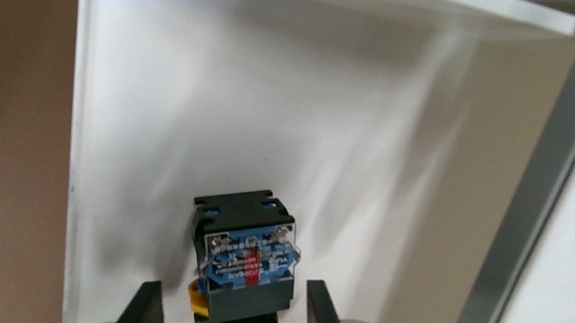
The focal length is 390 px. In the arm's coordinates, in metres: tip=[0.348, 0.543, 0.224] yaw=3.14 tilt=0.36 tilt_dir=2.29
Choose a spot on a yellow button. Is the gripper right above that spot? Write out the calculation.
Yellow button: at (244, 295)
Where the gripper would land: (233, 297)
Gap right in the image ≈ 0.002 m
Gap up in the image ≈ 0.009 m
Image right, in the arm's axes = (cos(yaw), sin(yaw)) = (cos(3.14), sin(3.14)) = (-1.000, 0.002)
Image up, in the arm's axes = (-sin(yaw), cos(yaw)) = (-0.002, -1.000)
Move = gap right × image right + gap up × image up = 0.002 × (-1.000, 0.002) + 0.009 × (-0.002, -1.000) = (-0.002, -0.009) m
Goal = tip + move = (0.348, 0.543) + (-0.002, -0.009) = (0.346, 0.534) m
Length of the move = √((-0.002)² + (-0.009)²) = 0.009 m
Lined up (within 0.02 m)? 0.009 < 0.02, so yes
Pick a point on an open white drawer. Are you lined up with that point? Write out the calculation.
Open white drawer: at (138, 67)
Where the gripper would land: (233, 297)
Gap right in the image ≈ -0.028 m
Gap up in the image ≈ 0.096 m
Image right, in the arm's axes = (cos(yaw), sin(yaw)) = (cos(3.14), sin(3.14)) = (-1.000, 0.002)
Image up, in the arm's axes = (-sin(yaw), cos(yaw)) = (-0.002, -1.000)
Move = gap right × image right + gap up × image up = -0.028 × (-1.000, 0.002) + 0.096 × (-0.002, -1.000) = (0.028, -0.096) m
Goal = tip + move = (0.348, 0.543) + (0.028, -0.096) = (0.376, 0.447) m
Length of the move = √(0.028² + (-0.096)²) = 0.100 m
Lined up (within 0.02 m)? 0.100 ≥ 0.02, so no
